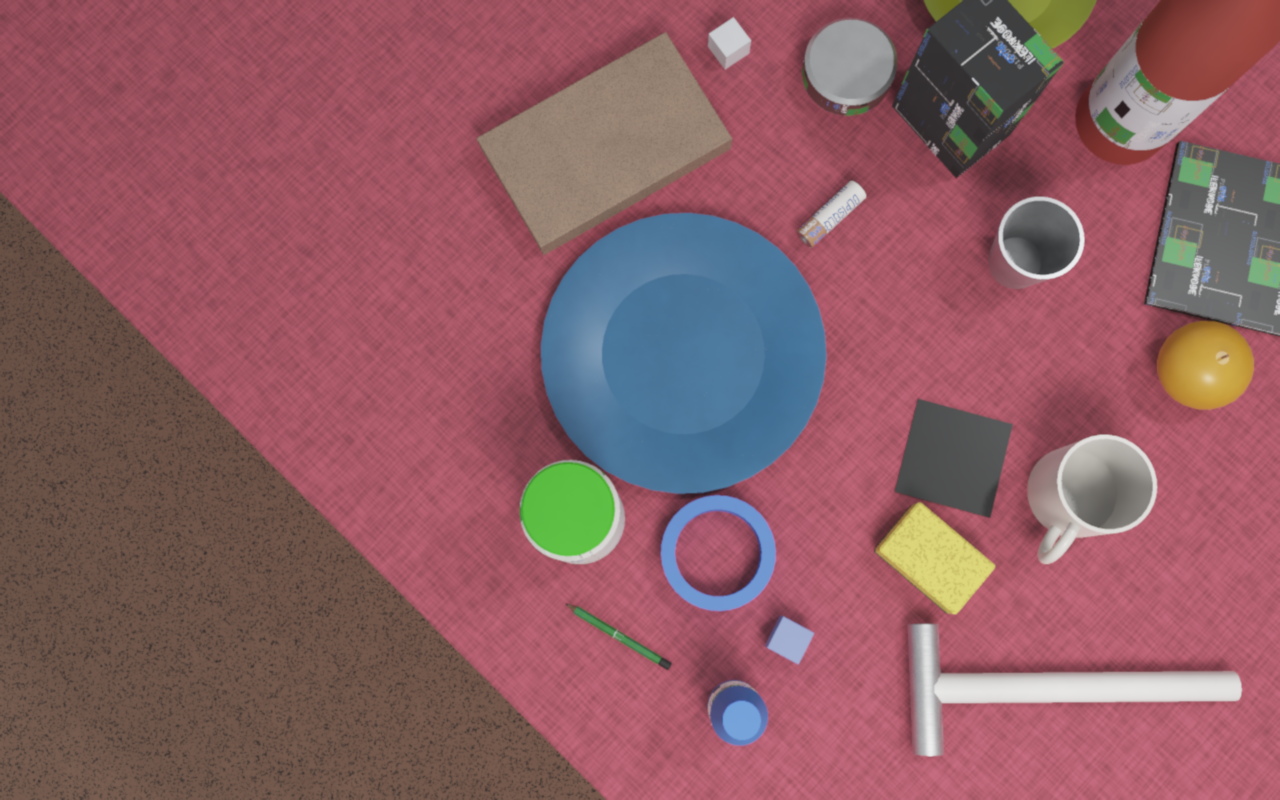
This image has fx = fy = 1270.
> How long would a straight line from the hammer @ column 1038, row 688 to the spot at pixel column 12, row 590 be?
About 164.1 centimetres.
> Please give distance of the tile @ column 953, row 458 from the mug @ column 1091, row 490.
It's about 12.4 centimetres.
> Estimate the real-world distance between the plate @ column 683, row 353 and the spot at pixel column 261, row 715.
I'd say 117.4 centimetres.
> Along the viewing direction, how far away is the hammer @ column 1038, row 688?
Depth: 108.6 centimetres.
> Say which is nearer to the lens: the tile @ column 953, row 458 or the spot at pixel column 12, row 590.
The closer one is the tile @ column 953, row 458.
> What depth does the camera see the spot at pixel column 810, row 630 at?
Around 112.3 centimetres.
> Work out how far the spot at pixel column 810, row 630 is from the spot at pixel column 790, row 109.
Close to 48.3 centimetres.
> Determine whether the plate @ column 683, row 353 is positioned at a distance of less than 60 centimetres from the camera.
no
